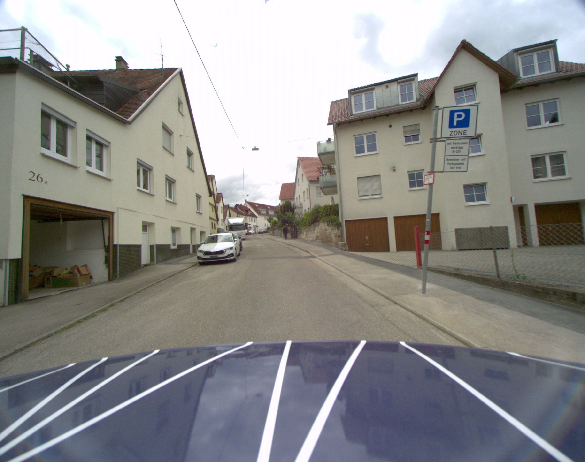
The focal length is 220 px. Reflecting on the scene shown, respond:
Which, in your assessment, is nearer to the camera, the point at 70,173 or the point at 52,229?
the point at 70,173

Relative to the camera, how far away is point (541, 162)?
38.6ft

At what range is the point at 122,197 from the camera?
8.75 m

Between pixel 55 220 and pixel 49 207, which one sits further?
pixel 55 220

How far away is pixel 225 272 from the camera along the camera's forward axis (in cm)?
867

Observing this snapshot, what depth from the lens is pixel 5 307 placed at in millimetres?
4977

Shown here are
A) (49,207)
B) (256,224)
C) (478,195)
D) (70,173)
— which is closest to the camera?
(49,207)

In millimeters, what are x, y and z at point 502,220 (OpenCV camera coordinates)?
(10375, -543, 11046)

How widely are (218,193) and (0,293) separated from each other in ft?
155

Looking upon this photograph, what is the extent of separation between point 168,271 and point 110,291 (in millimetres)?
2881

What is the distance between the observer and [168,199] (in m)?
12.8

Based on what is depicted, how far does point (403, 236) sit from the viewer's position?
43.4 feet

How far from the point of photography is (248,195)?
35.4 meters

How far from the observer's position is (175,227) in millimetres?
12796

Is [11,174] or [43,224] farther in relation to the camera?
[43,224]

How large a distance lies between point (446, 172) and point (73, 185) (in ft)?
32.8

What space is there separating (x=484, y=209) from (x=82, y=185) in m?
17.0

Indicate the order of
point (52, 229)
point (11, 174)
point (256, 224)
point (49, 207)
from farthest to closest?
point (256, 224) > point (52, 229) > point (49, 207) > point (11, 174)

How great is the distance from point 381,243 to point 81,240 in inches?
568

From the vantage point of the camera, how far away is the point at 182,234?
1361 centimetres

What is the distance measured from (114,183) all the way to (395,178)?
13924 mm

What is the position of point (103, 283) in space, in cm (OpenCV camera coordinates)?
(-691, 193, 797)

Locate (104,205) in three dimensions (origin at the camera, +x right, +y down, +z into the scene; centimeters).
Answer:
(-679, -92, 789)
